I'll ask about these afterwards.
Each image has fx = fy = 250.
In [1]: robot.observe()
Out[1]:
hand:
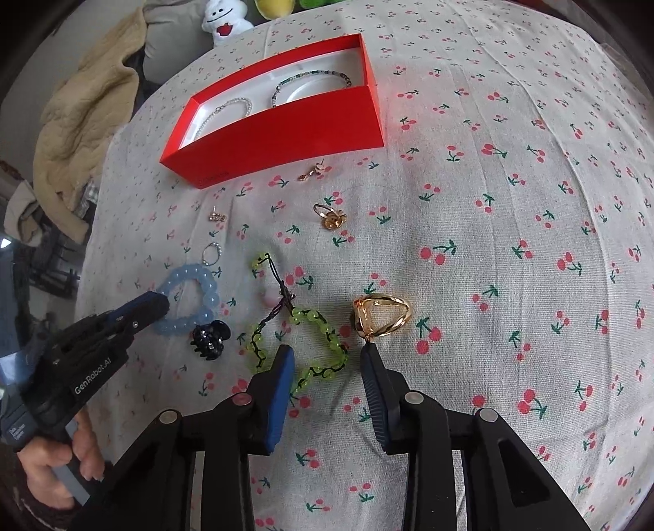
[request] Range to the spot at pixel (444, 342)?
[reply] 107 mm.
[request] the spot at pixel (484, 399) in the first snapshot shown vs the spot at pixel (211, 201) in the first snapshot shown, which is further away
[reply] The spot at pixel (211, 201) in the first snapshot shown.
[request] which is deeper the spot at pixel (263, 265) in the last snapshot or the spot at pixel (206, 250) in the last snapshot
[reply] The spot at pixel (206, 250) in the last snapshot.
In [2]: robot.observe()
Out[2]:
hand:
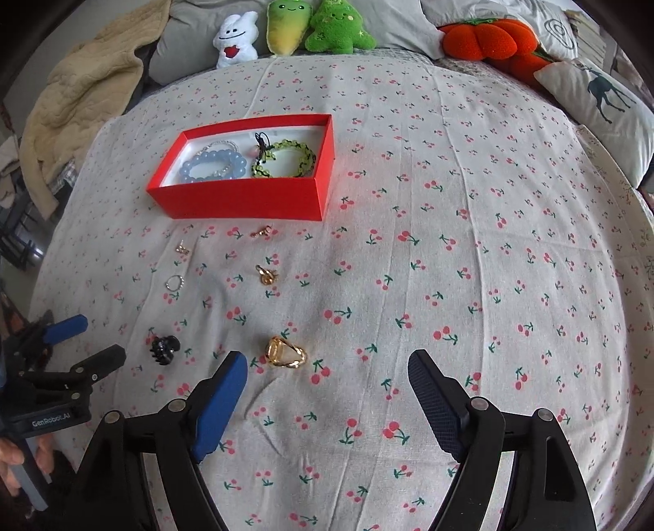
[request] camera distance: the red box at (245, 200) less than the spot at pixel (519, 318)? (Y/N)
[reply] N.
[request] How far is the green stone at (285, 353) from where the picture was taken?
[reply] 161 mm.
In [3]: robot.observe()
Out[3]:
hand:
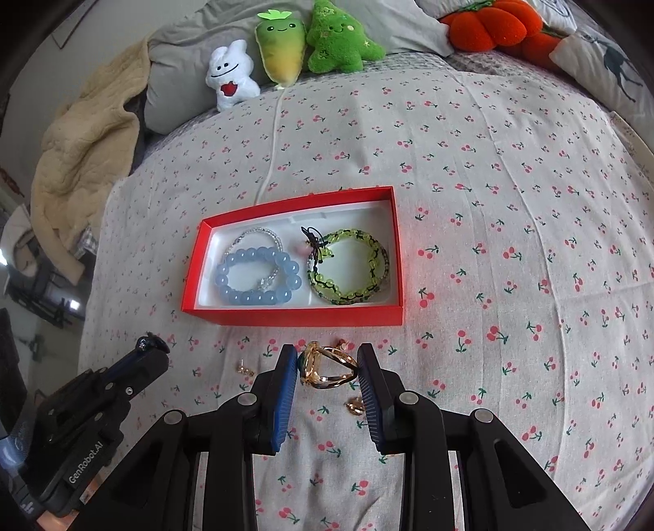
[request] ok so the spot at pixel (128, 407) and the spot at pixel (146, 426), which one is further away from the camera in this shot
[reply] The spot at pixel (146, 426).
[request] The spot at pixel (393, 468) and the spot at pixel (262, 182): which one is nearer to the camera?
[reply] The spot at pixel (393, 468).
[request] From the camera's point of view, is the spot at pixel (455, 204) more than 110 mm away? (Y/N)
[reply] Y.
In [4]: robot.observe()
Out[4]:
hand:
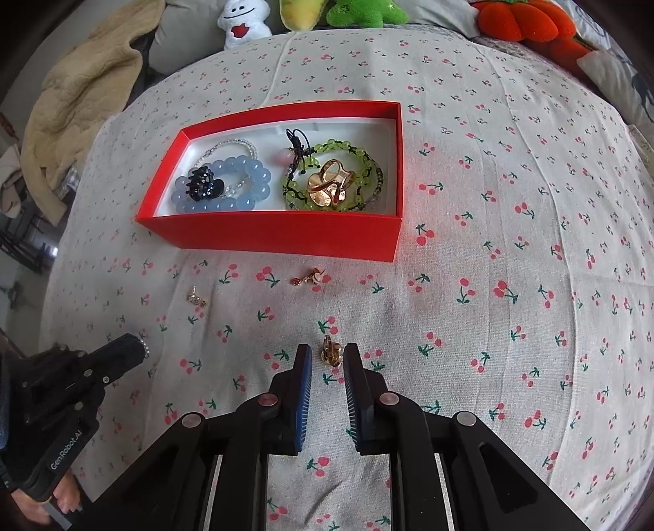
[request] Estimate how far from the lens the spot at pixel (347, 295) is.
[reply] 150 mm.
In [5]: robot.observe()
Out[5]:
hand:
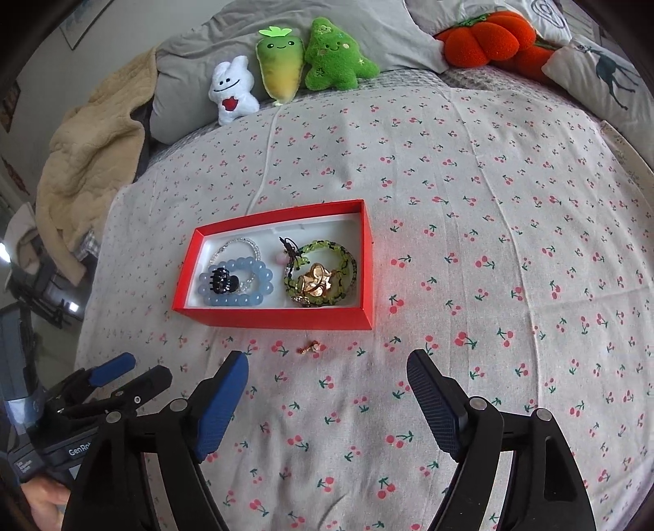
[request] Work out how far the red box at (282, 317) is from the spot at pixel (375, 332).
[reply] 76 mm.
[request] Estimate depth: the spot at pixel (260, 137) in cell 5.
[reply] 354 mm.
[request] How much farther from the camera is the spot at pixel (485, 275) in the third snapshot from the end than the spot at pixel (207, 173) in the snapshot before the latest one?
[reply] 38 mm.
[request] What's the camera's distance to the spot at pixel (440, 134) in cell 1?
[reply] 139 mm.
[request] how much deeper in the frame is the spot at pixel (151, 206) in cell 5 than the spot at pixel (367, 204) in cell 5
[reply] 171 mm.
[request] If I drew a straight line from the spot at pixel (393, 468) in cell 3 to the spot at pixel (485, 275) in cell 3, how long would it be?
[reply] 168 mm.
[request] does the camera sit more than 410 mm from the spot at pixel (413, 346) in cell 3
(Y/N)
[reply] N.
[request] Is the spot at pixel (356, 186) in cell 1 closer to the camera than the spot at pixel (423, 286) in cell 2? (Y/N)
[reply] Y.
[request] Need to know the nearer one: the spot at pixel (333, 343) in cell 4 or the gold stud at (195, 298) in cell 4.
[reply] The spot at pixel (333, 343) in cell 4.
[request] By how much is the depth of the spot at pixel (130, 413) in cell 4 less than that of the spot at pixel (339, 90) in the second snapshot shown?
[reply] 150 mm.
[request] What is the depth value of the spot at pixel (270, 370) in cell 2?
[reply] 167 mm.
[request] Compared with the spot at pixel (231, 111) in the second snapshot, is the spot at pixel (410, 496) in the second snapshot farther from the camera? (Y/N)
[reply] N.
